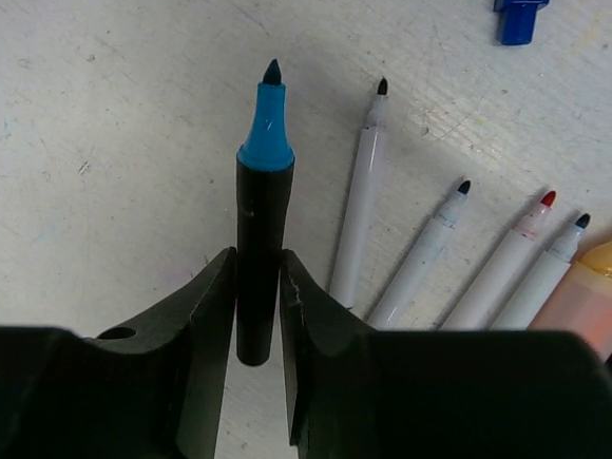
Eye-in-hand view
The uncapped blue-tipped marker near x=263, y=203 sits forty-three millimetres from the gripper's fingertips.
